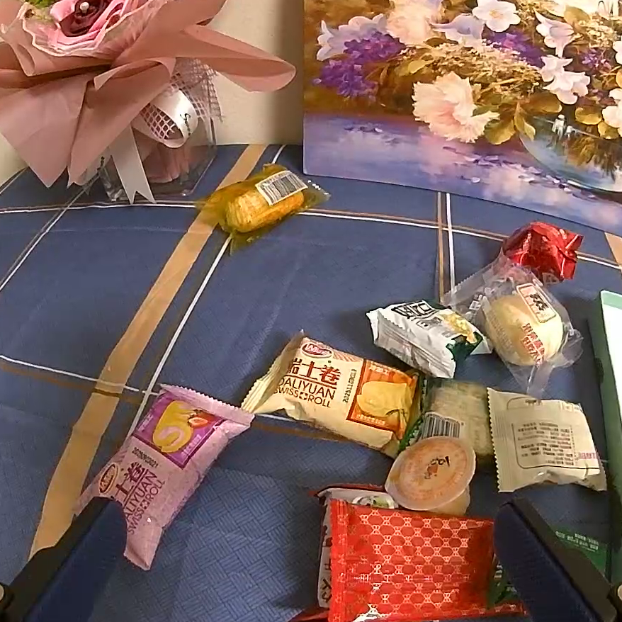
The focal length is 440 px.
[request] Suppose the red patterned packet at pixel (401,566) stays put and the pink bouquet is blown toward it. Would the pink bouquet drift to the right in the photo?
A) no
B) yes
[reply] B) yes
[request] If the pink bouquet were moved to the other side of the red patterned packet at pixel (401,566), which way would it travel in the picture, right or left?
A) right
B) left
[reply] A) right
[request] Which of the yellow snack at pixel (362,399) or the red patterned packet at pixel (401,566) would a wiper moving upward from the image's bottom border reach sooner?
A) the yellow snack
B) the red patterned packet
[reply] B) the red patterned packet
